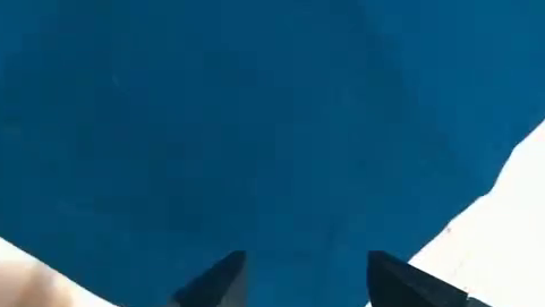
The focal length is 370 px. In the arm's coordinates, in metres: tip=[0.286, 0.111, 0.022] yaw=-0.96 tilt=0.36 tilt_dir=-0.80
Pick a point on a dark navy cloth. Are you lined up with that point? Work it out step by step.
Dark navy cloth: at (153, 133)
Going straight down, the gripper lands at: (281, 236)
Error right in the image ~ -0.041 m
Error up in the image ~ 0.039 m
Image right, in the arm's axes = (cos(yaw), sin(yaw)) = (cos(-0.96), sin(-0.96)) = (0.574, -0.819)
Image up, in the arm's axes = (-sin(yaw), cos(yaw)) = (0.819, 0.574)
Move = error right * image right + error up * image up = -0.041 * (0.574, -0.819) + 0.039 * (0.819, 0.574) = (0.008, 0.056) m
Goal = tip + move = (0.286, 0.111) + (0.008, 0.056) = (0.294, 0.167) m
Distance to move = sqrt(0.008**2 + 0.056**2) = 0.057 m
Lined up (within 0.02 m)? 0.057 >= 0.02, so no
